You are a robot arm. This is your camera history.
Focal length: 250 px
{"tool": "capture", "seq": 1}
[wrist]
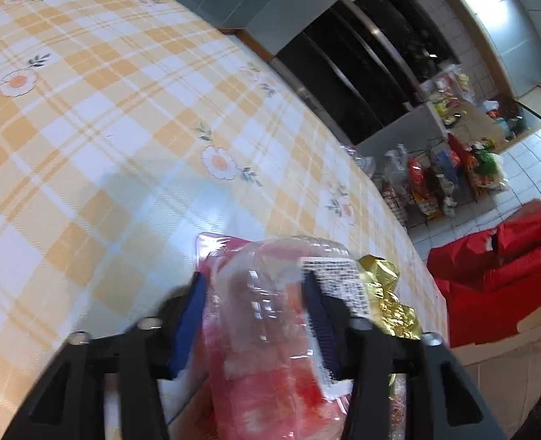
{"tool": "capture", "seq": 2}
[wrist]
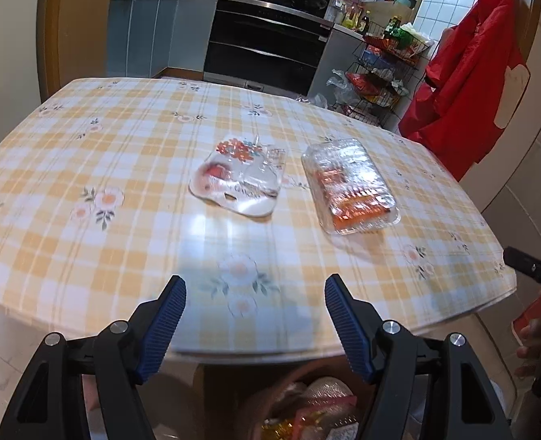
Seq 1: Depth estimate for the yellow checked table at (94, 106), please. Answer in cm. about 12.0 cm
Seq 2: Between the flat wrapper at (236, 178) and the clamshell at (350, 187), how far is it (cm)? about 15.4 cm
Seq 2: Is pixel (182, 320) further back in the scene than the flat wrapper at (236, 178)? no
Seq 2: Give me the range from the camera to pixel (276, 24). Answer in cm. about 146.8 cm
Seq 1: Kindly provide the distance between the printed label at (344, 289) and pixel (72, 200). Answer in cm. about 15.8 cm
